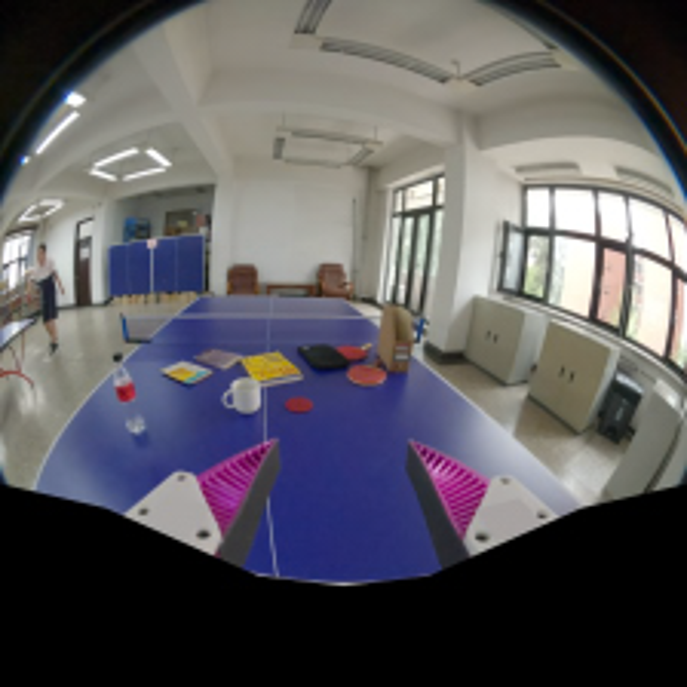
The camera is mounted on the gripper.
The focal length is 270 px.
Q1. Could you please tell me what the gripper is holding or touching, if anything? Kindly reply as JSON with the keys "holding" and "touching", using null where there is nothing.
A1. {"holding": null, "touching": null}

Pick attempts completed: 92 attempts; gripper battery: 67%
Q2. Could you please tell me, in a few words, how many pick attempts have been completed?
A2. 92 attempts

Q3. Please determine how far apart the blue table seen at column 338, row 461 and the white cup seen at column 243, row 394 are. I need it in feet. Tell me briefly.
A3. It's about 1.1 feet.

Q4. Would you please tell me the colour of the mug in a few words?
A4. It is white.

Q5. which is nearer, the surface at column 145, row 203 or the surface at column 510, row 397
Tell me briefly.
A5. The nearer one is the surface at column 510, row 397.

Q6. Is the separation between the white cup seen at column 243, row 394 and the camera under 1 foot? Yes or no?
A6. No

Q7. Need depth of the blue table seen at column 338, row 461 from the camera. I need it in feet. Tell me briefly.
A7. Depth: 2.1 feet.

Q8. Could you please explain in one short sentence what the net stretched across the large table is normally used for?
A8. It divides the table into two halves for playing table tennis.

